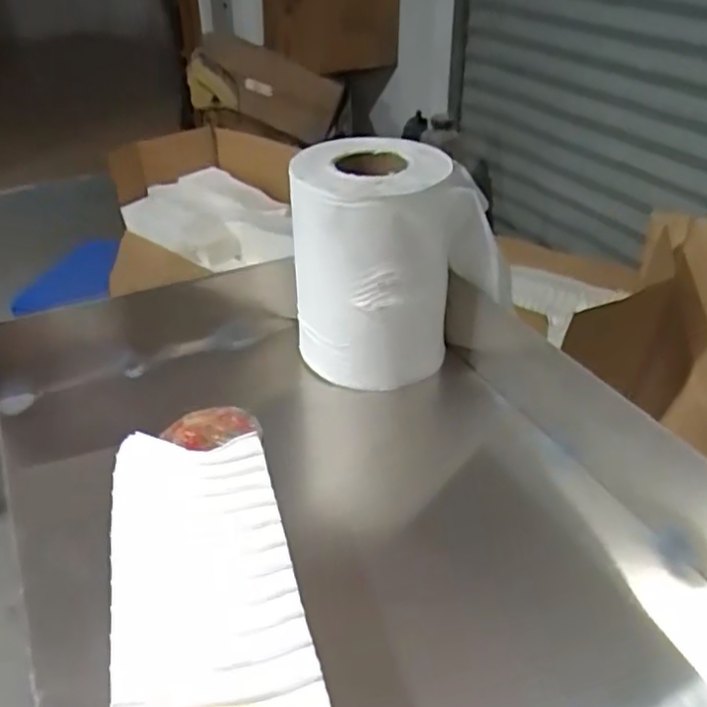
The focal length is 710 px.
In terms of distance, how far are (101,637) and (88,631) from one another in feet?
0.04

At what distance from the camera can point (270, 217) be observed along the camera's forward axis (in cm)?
208.7

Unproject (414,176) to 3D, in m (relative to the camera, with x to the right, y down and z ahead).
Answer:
(0.060, -0.175, 0.701)

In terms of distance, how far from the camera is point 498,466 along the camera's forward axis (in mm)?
798

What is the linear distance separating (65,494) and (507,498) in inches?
20.72

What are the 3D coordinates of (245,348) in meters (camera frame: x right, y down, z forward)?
(-0.133, -0.007, 0.875)

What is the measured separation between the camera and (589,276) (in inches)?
72.04

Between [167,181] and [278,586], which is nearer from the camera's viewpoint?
[278,586]

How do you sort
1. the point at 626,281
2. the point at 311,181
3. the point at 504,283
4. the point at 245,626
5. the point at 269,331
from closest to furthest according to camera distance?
the point at 245,626
the point at 311,181
the point at 504,283
the point at 269,331
the point at 626,281

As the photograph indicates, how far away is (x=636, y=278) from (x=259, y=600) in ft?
5.30

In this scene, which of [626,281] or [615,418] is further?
[626,281]

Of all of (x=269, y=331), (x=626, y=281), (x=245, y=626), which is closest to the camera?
(x=245, y=626)

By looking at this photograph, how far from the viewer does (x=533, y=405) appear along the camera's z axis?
0.77 metres

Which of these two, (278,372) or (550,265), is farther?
(550,265)

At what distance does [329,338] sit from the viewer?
0.78 metres

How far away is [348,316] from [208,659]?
1.381 feet

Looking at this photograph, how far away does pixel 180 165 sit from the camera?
2.39 m

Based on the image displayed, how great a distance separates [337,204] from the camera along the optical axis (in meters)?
0.67

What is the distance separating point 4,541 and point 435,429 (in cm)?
126.8

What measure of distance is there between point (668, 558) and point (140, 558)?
431 millimetres

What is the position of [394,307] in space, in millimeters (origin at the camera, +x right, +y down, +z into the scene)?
(43, -48, 739)

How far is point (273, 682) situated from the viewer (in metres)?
0.38

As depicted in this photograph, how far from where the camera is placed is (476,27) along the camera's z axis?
2184 millimetres
